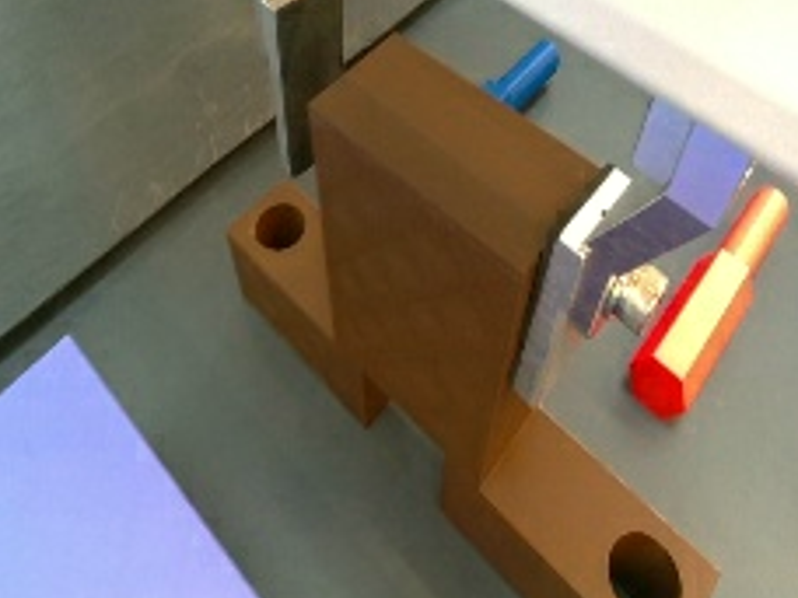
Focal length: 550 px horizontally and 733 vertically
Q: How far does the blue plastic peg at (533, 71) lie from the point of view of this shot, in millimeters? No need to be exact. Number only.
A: 273
